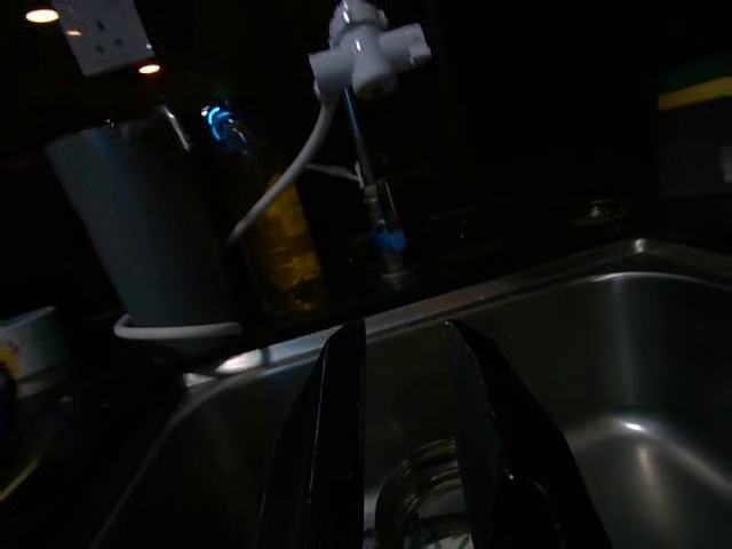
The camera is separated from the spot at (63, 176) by 17 inches.
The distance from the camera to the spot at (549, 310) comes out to 19 inches.
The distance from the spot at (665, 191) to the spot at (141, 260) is 23 inches.
